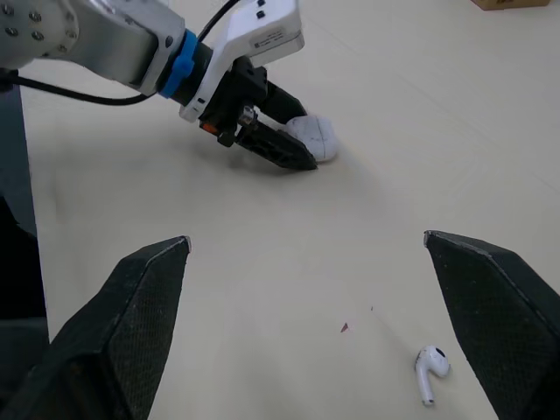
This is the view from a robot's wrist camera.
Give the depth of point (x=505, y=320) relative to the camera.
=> 6.8 centimeters
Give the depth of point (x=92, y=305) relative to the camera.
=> 6.4 centimeters
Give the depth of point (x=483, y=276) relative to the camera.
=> 7.5 centimeters
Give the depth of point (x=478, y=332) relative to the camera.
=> 7.7 centimeters
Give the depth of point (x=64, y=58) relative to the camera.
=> 22.9 centimeters
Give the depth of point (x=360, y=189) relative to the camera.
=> 28.5 centimeters
